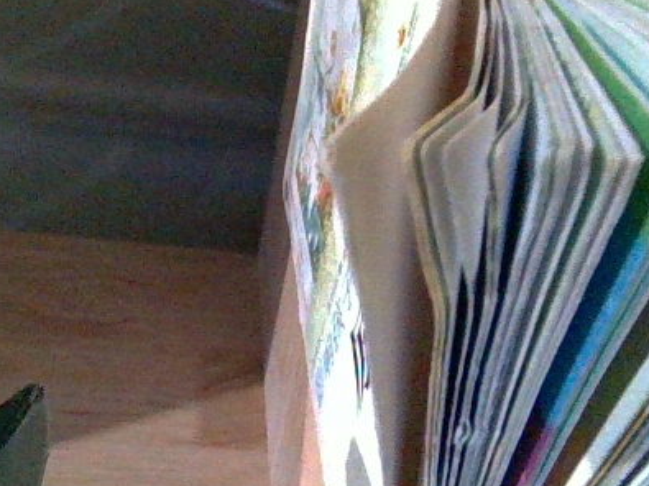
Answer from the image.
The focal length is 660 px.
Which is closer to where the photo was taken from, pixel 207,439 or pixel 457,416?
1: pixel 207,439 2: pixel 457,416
2
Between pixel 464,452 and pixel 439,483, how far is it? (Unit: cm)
0.6 centimetres
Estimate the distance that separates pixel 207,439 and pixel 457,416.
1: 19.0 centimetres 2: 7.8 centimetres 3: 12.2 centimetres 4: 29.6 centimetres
4
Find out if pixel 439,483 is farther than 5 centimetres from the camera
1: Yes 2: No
1
